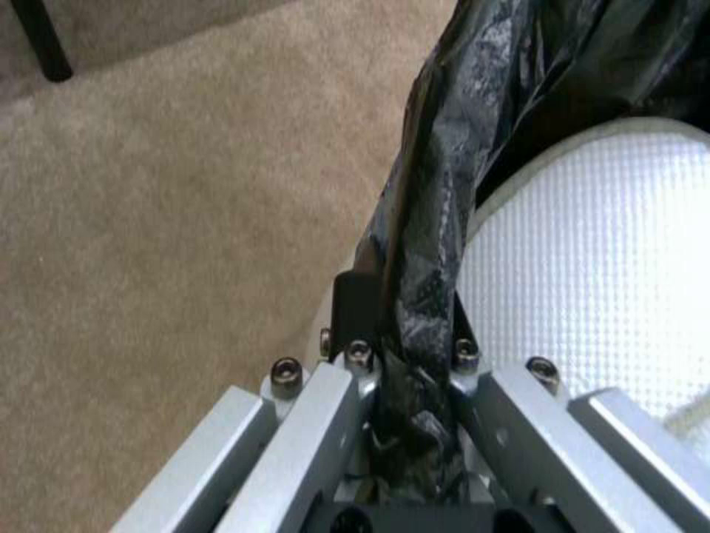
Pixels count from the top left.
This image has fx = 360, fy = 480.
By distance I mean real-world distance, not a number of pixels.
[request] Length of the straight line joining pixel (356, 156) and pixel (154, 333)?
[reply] 30.5 centimetres
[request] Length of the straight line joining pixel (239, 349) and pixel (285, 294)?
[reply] 7.0 centimetres
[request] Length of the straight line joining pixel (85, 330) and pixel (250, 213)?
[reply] 18.6 centimetres
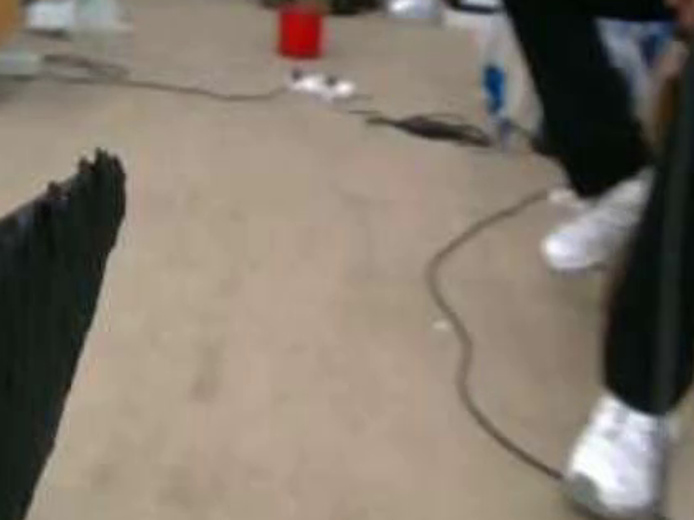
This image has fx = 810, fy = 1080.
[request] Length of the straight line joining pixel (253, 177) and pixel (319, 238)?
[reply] 32.7 centimetres
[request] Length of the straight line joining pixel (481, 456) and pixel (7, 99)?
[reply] 170.1 centimetres
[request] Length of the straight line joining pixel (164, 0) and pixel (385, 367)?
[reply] 271.6 centimetres
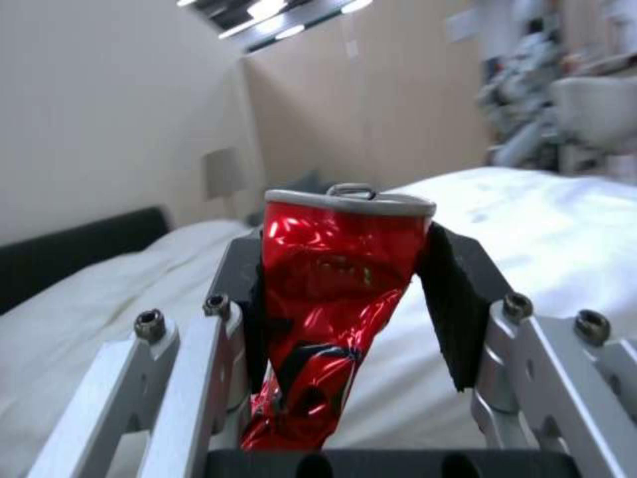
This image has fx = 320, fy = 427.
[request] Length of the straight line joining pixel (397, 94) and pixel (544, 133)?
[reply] 149.8 centimetres
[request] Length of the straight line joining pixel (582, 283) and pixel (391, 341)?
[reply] 28.1 centimetres
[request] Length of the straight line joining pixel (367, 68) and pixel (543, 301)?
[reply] 311.8 centimetres
